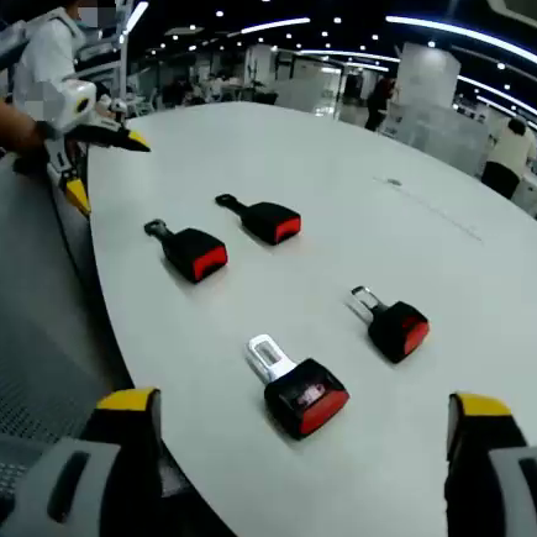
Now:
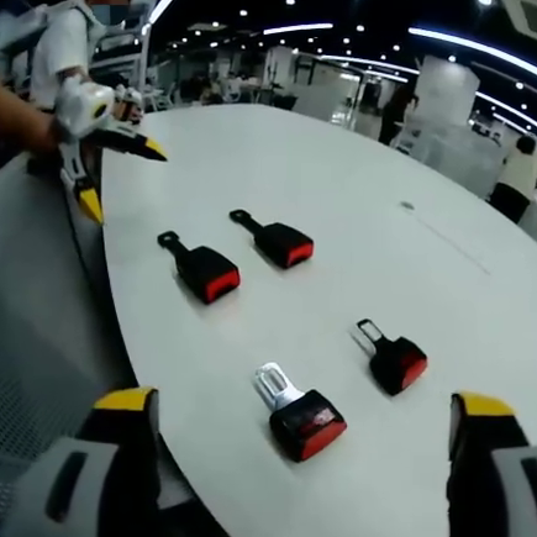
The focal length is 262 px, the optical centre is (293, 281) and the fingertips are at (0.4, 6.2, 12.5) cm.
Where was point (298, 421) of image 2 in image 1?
[295, 393]
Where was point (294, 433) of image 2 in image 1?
[291, 407]
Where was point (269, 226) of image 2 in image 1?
[255, 205]
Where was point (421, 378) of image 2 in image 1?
[424, 343]
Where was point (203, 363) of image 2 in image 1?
[192, 342]
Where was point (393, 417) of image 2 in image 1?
[396, 386]
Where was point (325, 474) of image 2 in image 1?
[326, 451]
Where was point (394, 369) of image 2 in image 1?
[394, 335]
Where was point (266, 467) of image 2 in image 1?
[264, 448]
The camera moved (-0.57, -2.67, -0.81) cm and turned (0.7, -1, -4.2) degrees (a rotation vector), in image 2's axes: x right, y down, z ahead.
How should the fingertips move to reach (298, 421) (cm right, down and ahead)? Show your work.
In image 1: (295, 393)
Lens distortion: too large to triangulate
Depth by eye ≈ 17.5 cm
Right of the camera ≈ 0.4 cm
Down from the camera ≈ 10.4 cm
From the fingertips = (right, down, depth) - fingertips = (0.4, 10.4, 17.5) - (0.4, 6.2, 12.5) = (0.0, 4.2, 5.0) cm
Between the fingers? no
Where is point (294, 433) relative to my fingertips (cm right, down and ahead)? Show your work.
In image 1: (291, 407)
Lens distortion: too large to triangulate
Depth by eye ≈ 16.8 cm
Right of the camera ≈ 0.1 cm
Down from the camera ≈ 11.1 cm
From the fingertips = (right, down, depth) - fingertips = (0.1, 11.1, 16.8) - (0.4, 6.2, 12.5) = (-0.3, 4.9, 4.3) cm
Between the fingers? no
